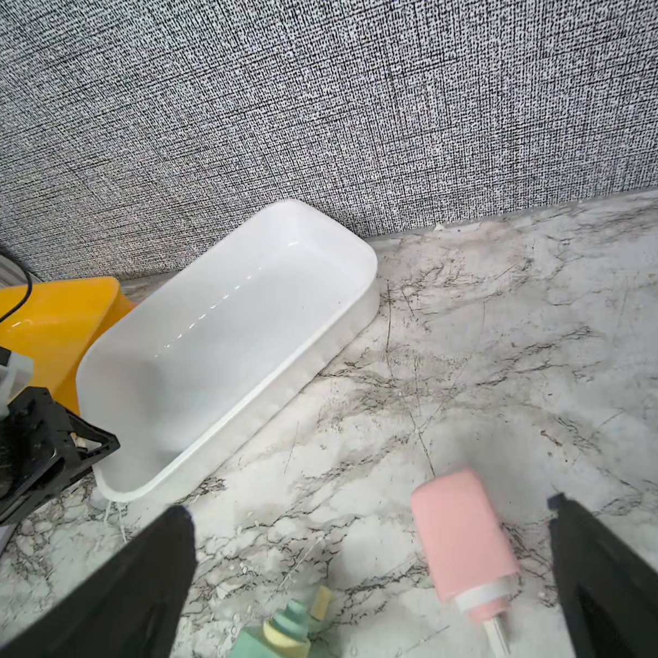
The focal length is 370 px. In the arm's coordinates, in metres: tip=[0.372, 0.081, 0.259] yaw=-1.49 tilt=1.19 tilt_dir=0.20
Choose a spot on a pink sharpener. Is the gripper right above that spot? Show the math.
Pink sharpener: pixel (473, 567)
Going straight down, the gripper lands at: (450, 602)
Offset right in the image ≈ 0.016 m
Offset up in the image ≈ 0.015 m
Image right, in the arm's axes = (cos(yaw), sin(yaw)) = (cos(-1.49), sin(-1.49)) = (0.081, -0.997)
Image up, in the arm's axes = (-sin(yaw), cos(yaw)) = (0.997, 0.081)
Move = offset right × image right + offset up × image up = 0.016 × (0.081, -0.997) + 0.015 × (0.997, 0.081) = (0.016, -0.015) m
New position = tip + move = (0.372, 0.081) + (0.016, -0.015) = (0.388, 0.066) m
Distance to move = √(0.016² + (-0.015)²) = 0.022 m
Lined up (within 0.02 m)? 0.022 ≥ 0.02, so no
